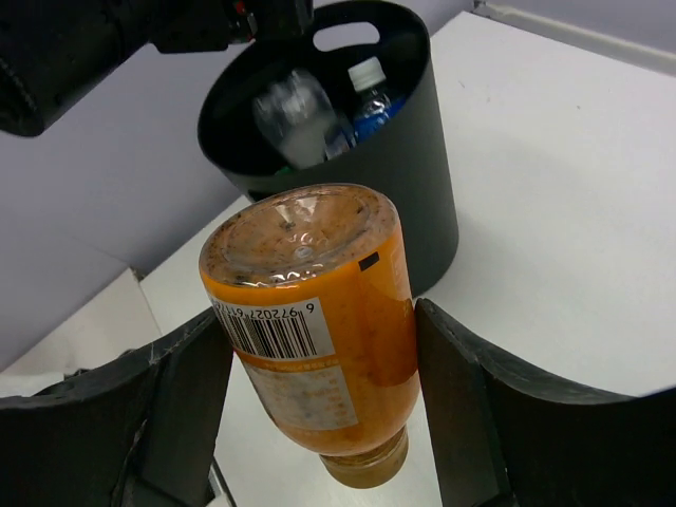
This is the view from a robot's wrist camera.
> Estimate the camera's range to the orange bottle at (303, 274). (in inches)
4.0 in.
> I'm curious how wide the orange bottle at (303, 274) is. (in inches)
About 2.1 in, judging by the image.
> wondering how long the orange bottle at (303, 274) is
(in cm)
10.8 cm.
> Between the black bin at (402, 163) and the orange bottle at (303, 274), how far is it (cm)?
Approximately 21.6 cm.
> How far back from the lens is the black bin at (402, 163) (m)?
Roughly 0.299 m from the viewpoint.
